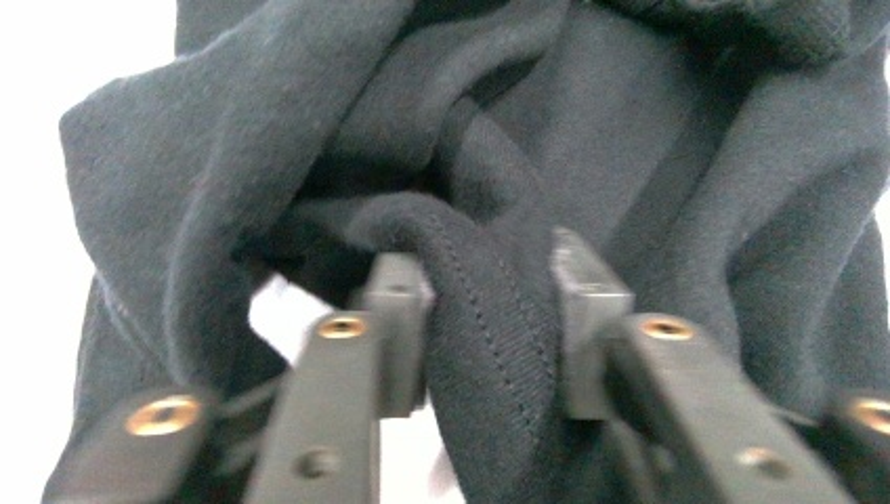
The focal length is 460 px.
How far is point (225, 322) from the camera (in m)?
0.10
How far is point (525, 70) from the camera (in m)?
0.13
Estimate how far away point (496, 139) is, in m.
0.11
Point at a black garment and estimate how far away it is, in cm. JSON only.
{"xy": [353, 129], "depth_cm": 10.1}
